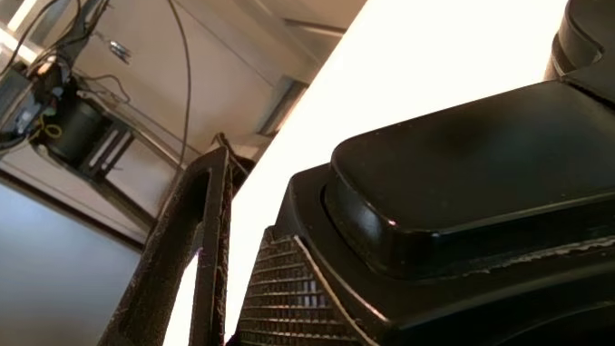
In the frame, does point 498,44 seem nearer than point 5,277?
Yes

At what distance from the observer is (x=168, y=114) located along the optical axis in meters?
1.510

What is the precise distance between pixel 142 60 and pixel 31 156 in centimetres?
36.6

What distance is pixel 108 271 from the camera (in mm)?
1655

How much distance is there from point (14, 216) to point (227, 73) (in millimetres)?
670

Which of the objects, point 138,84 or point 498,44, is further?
point 138,84

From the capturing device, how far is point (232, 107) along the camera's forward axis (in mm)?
1642

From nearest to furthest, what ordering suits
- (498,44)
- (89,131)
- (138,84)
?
(498,44)
(89,131)
(138,84)

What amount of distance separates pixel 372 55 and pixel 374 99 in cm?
4.4

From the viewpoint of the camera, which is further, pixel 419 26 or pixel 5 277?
pixel 5 277

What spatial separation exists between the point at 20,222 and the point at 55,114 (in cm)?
49.3

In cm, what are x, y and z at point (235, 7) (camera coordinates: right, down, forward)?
(-17.4, -38.9, 141.0)

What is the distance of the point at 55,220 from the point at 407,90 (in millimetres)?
1323

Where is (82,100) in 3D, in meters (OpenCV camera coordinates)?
(-0.436, -0.140, 1.119)

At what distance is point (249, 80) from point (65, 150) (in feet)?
2.137

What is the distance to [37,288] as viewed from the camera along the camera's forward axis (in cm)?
154.0

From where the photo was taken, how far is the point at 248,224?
1.517 ft

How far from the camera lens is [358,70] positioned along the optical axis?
0.480 metres

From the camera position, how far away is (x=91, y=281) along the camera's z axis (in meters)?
1.632

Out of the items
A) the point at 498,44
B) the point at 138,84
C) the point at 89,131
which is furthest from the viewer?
the point at 138,84

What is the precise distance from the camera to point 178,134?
154.6cm

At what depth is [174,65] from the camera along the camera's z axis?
1484mm

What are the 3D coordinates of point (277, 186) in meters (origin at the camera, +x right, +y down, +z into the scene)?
(-0.025, 0.011, 0.468)
